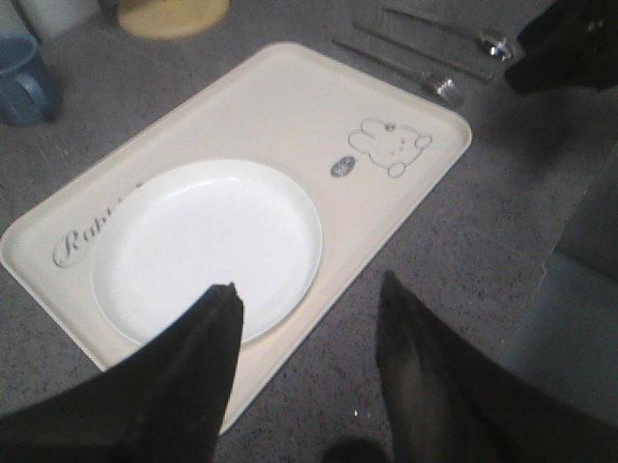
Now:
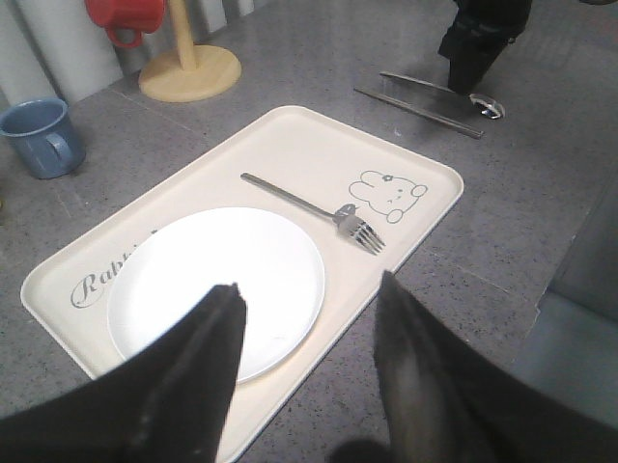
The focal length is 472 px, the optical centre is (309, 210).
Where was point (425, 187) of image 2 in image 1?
[430, 138]
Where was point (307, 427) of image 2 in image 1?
[303, 393]
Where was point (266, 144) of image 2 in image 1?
[258, 88]
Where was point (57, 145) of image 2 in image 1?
[29, 87]
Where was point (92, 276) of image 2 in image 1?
[74, 233]
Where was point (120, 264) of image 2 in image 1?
[103, 220]
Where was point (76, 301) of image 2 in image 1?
[59, 260]
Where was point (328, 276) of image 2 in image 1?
[325, 234]
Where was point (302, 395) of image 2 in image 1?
[297, 360]
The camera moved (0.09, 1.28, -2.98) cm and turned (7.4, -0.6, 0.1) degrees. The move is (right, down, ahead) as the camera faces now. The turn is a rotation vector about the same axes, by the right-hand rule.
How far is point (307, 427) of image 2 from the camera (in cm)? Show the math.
Match in image 1: (303, 393)
Lens distortion: small
With the camera's turn undone = (303, 393) rotated by (-7.4, 0.6, -0.1) degrees = (308, 467)
Shift in y = 467 − 427 = 40 px
Pixels from centre = 467 − 210 = 257 px
Depth = (focal length × move down − pixels from centre × move ahead) / shift = (472 × 1.28 − 257 × (-2.98)) / 40 = (604.16 − (-765.86)) / 40 = 1370.02 / 40 = 34.3 cm
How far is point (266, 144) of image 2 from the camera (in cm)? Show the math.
Match in image 1: (258, 88)
Lens distortion: small
With the camera's turn undone = (258, 88) rotated by (-7.4, 0.6, -0.1) degrees = (264, 151)
Shift in y = 151 − 144 = 7 px, too small to triangulate
Depth by eye ≈ 57.4 cm
